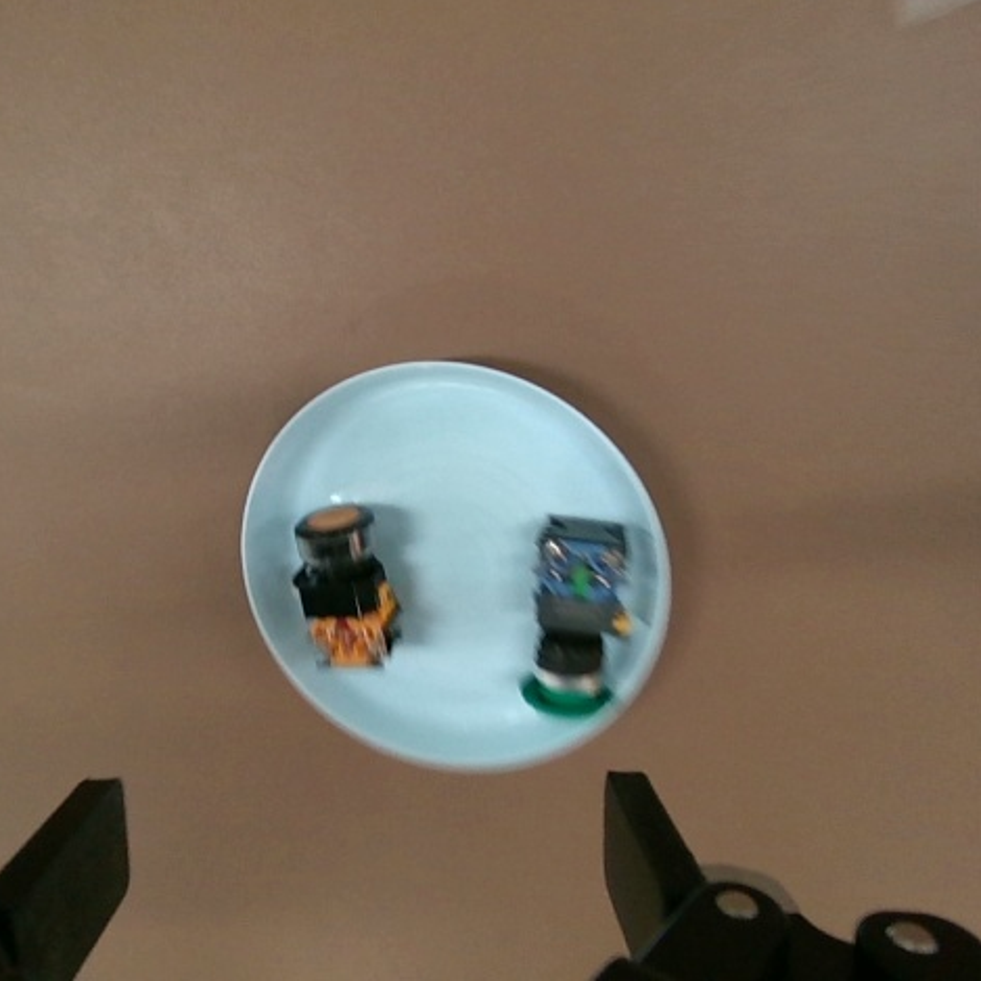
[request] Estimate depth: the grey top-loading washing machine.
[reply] I can't tell, because I don't see any grey top-loading washing machine.
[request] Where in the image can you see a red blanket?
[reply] This image doesn't seem to have a red blanket in it.
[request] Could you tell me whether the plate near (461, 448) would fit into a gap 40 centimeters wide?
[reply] yep
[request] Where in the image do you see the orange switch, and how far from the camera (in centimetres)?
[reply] (344, 588), 34.8 centimeters
